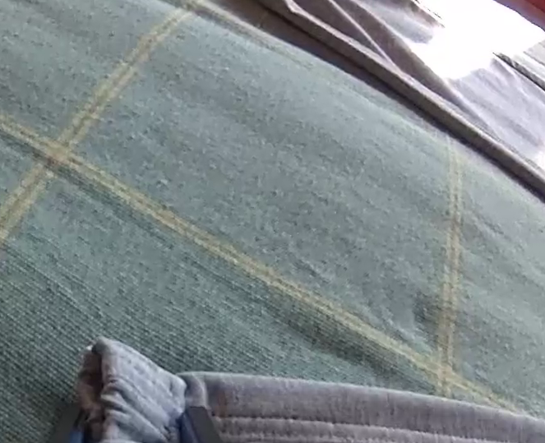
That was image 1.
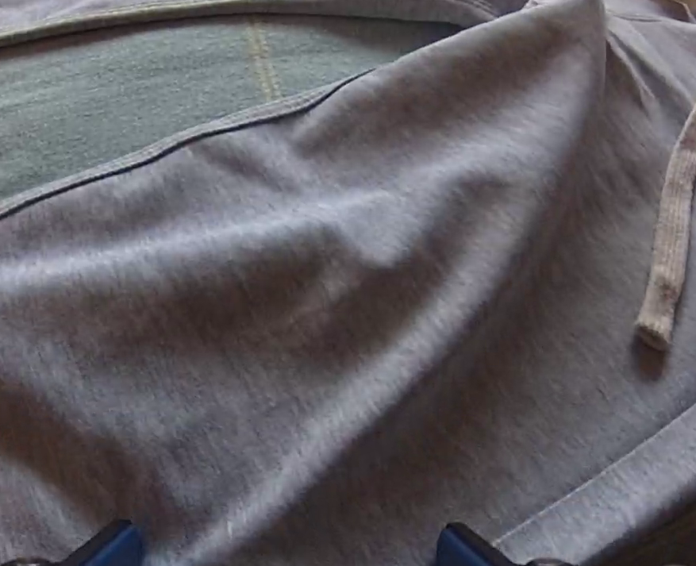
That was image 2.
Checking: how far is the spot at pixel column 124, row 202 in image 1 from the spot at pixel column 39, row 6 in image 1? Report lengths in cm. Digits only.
12
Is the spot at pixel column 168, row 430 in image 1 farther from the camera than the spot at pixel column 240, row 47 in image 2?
No
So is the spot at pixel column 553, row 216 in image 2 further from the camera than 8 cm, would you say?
Yes
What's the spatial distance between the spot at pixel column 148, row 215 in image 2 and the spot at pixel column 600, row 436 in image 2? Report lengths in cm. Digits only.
17
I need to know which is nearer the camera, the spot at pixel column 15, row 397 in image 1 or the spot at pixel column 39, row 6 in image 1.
spot at pixel column 15, row 397 in image 1
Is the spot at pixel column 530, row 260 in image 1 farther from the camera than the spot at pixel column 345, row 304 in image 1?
Yes
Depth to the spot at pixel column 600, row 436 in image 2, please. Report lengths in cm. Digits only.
17
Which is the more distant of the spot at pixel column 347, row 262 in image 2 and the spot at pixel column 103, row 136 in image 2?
spot at pixel column 103, row 136 in image 2
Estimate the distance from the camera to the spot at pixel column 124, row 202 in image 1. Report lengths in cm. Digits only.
20
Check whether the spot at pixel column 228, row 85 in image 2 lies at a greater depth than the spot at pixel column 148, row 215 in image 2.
Yes
